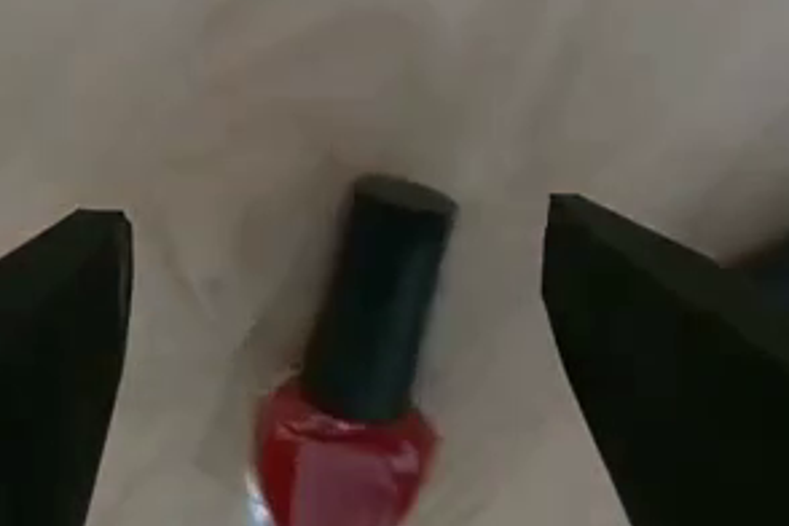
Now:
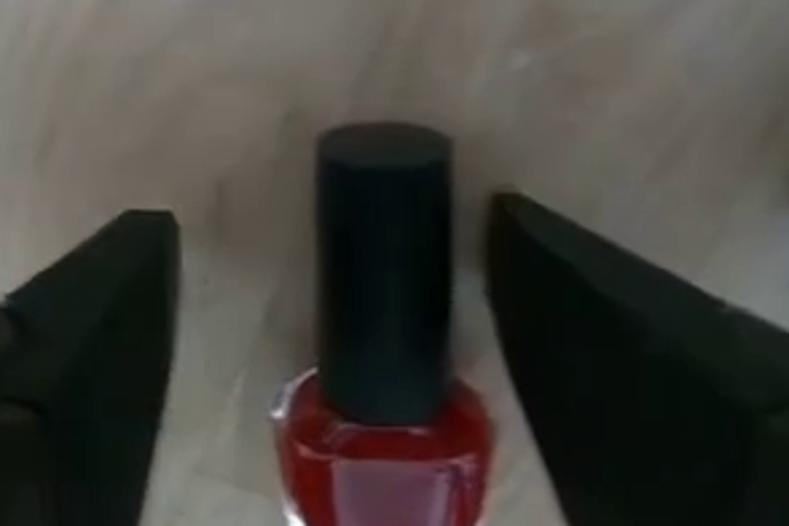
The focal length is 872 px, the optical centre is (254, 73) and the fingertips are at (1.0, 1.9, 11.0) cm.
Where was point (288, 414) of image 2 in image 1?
[272, 398]
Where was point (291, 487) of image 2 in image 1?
[257, 457]
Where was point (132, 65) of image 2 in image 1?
[204, 92]
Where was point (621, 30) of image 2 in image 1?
[590, 147]
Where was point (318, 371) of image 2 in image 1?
[300, 373]
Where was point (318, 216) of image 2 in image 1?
[335, 245]
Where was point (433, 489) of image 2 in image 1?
[380, 480]
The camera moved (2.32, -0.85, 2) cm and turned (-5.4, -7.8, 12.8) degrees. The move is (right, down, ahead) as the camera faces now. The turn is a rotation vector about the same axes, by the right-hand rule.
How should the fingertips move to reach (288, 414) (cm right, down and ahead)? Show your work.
In image 1: (272, 398)
Lens distortion: small
Without the rotation = (272, 398) rotated by (5.4, 7.8, -12.8) degrees = (451, 288)
Disparity in x = 451 - 288 = 163 px
Pixels from centre = 451 - 254 = 197 px
Depth = (focal length * move right - pixels from centre * move ahead) / disparity = (872 * 2.32 - 197 * 2) / 163 = (2023.04 - 394) / 163 = 1629.04 / 163 = 10.0 cm
Right of the camera = (x - centre x) * depth / focal length = (288 - 254) * 10.0 / 872 = 0.4 cm
Down from the camera = (y - centre y) * depth / focal length = (414 - 73) * 10.0 / 872 = 3.9 cm
From the fingertips = (right, down, depth) - fingertips = (0.4, 3.9, 10.0) - (1.0, 1.9, 11.0) = (-0.6, 2.0, -1.0) cm
Is that point where the fingertips would close? maybe
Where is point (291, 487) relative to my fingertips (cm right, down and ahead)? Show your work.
In image 1: (257, 457)
Lens distortion: small
Without the rotation = (257, 457) rotated by (5.4, 7.8, -12.8) degrees = (448, 345)
Disparity in x = 448 - 291 = 157 px
Pixels from centre = 448 - 254 = 194 px
Depth = (focal length * move right - pixels from centre * move ahead) / disparity = (872 * 2.32 - 194 * 2) / 157 = (2023.04 - 388) / 157 = 1635.04 / 157 = 10.4 cm
Right of the camera = (x - centre x) * depth / focal length = (291 - 254) * 10.4 / 872 = 0.4 cm
Down from the camera = (y - centre y) * depth / focal length = (487 - 73) * 10.4 / 872 = 4.9 cm
From the fingertips = (right, down, depth) - fingertips = (0.4, 4.9, 10.4) - (1.0, 1.9, 11.0) = (-0.6, 3.0, -0.6) cm
Is that point where the fingertips would close? no
